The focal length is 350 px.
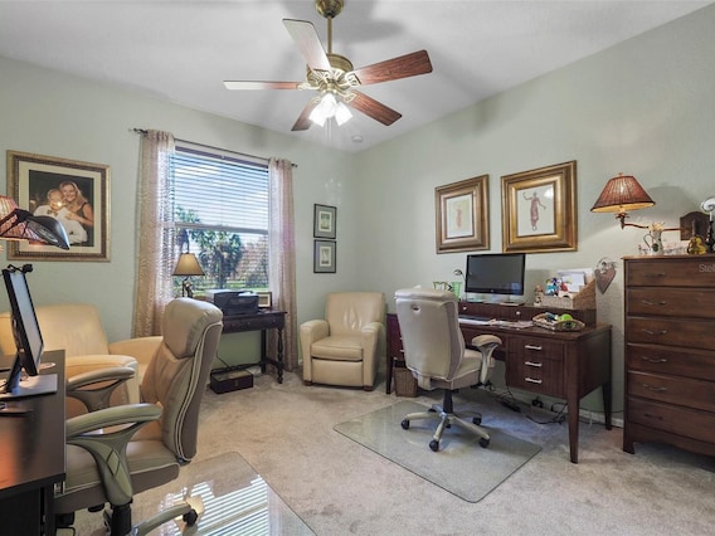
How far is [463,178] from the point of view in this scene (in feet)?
11.9

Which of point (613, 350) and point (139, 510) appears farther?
point (613, 350)

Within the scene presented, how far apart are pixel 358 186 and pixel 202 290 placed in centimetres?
245

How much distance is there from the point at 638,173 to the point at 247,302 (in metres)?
3.38

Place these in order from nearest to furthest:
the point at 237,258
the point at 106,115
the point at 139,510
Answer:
the point at 139,510 → the point at 106,115 → the point at 237,258

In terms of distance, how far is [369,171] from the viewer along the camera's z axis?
183 inches

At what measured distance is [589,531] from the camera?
63.8 inches

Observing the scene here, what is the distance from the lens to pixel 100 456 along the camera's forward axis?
1.05 metres

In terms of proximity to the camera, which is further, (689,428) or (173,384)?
(689,428)

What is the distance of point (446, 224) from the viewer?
3.76m

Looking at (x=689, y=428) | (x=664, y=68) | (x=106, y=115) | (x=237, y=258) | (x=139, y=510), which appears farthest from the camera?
(x=237, y=258)

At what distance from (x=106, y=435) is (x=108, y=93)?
10.4 feet

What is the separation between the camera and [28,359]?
108cm

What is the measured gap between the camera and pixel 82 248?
9.35 ft

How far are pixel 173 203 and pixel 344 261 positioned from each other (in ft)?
7.14

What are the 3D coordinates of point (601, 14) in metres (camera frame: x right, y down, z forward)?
(1.58, -1.65, 2.35)

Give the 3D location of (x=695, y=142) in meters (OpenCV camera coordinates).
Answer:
(2.19, -0.81, 2.38)

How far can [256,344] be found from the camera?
154 inches

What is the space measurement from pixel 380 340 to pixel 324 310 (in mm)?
973

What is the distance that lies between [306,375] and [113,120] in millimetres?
2983

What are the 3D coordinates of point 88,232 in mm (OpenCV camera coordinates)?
(-2307, -307, 2882)

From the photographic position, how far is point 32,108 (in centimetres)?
265

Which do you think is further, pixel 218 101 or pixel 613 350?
pixel 218 101
